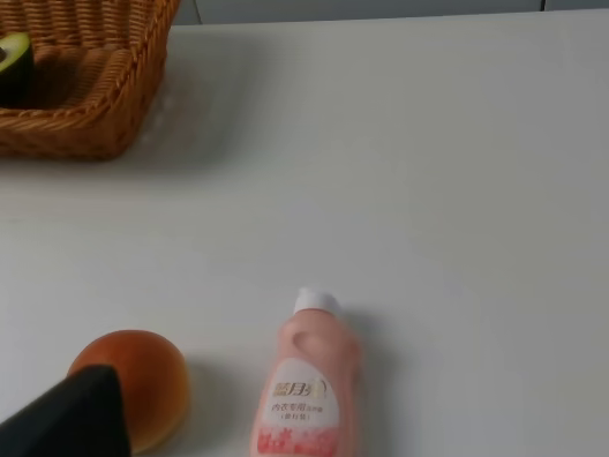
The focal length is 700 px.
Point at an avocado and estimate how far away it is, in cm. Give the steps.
Position in the image: (16, 52)
Edge pixels: (16, 34), (16, 99)
Apparent size = 99 - 34 = 65 px
True size ≈ 5.6 cm
Depth = focal length * true size / apparent size = 700 * 5.6 / 65 = 60.3 cm
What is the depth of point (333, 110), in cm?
57.3
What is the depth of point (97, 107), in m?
0.485
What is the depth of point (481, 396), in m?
0.399
